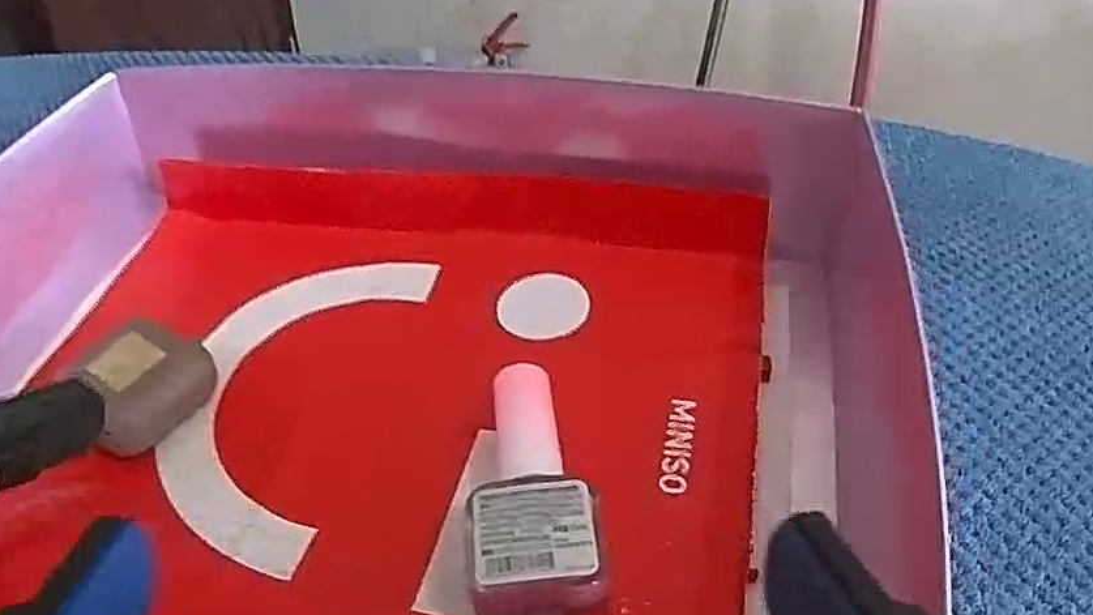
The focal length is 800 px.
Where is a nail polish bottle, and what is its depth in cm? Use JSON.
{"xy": [537, 568], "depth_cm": 18.1}
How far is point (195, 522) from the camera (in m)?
0.223
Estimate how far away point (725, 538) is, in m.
0.203
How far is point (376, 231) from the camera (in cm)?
32.4
